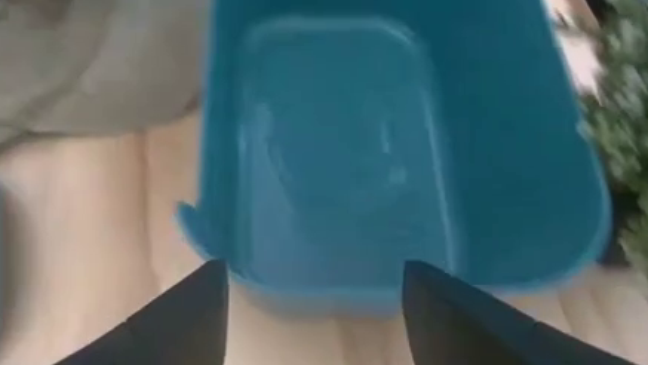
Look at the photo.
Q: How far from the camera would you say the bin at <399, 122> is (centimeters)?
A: About 36.4 centimeters
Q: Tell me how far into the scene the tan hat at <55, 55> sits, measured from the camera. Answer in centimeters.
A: About 33.5 centimeters
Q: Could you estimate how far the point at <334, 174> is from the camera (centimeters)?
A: About 33.9 centimeters
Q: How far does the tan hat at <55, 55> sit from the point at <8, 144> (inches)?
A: About 2.9 inches
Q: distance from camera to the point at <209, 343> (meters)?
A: About 0.082 meters
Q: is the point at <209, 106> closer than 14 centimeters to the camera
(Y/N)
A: N
